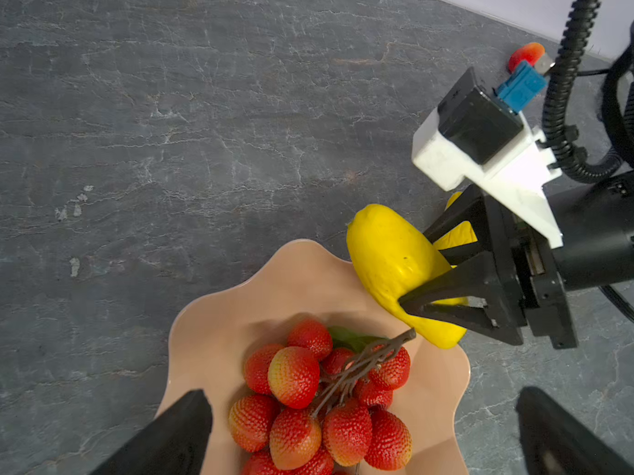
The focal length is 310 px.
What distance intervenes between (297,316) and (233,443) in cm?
10.2

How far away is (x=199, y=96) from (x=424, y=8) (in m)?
0.409

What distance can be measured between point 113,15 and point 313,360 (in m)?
0.409

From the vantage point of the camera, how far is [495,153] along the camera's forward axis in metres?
0.136

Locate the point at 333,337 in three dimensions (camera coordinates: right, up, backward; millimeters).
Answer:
(17, -89, -295)

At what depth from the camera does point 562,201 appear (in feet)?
0.545

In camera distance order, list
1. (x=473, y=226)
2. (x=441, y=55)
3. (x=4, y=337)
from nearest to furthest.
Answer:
1. (x=473, y=226)
2. (x=4, y=337)
3. (x=441, y=55)

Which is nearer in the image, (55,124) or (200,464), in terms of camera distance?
(200,464)

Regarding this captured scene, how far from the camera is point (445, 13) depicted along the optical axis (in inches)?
20.43

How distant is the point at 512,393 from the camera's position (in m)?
0.335

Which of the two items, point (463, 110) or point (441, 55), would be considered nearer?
point (463, 110)

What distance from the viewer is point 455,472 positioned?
243 millimetres

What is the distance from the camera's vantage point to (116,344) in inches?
11.01

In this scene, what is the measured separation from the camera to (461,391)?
261mm

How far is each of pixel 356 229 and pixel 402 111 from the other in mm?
279

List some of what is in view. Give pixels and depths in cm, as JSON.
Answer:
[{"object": "fruit bowl", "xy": [244, 304], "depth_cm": 26.5}]

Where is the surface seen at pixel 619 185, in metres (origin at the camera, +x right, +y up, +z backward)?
(0.167, 0.027, -0.151)

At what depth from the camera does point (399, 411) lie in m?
0.285
